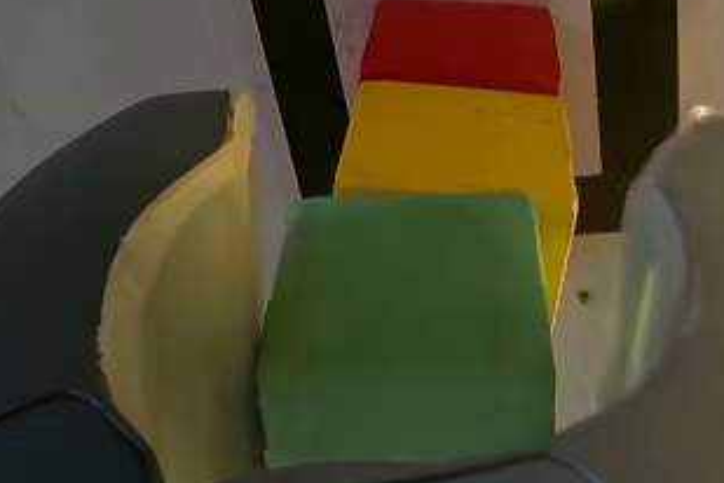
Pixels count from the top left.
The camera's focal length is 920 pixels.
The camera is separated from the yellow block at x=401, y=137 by 0.17 metres.
